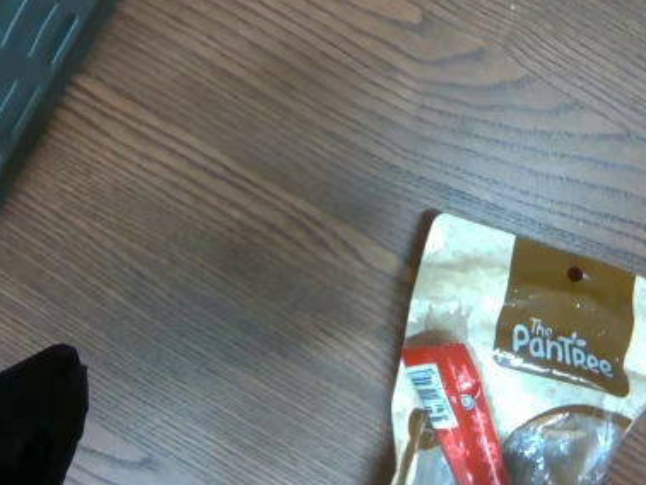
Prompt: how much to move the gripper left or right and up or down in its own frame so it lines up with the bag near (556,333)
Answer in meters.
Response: Shift 0.10 m right and 0.13 m down.

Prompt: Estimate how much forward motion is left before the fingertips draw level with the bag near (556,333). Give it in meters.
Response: Around 0.15 m forward.

